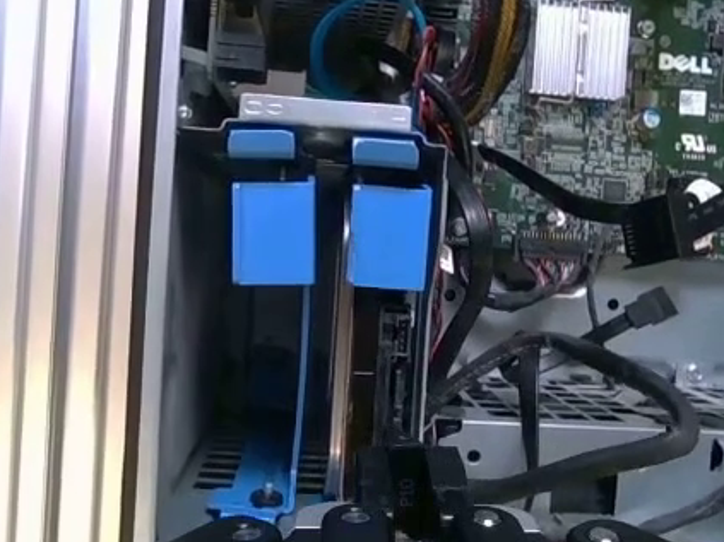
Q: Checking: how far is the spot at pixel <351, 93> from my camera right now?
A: Around 24.2 cm
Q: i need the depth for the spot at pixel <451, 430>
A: Around 23.6 cm
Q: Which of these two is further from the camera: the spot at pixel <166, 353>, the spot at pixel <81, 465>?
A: The spot at pixel <81, 465>
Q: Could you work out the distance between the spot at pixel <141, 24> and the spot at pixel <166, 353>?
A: Around 21.1 cm
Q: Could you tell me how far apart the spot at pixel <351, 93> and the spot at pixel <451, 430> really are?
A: Around 12.4 cm
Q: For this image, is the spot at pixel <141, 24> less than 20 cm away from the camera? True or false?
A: False
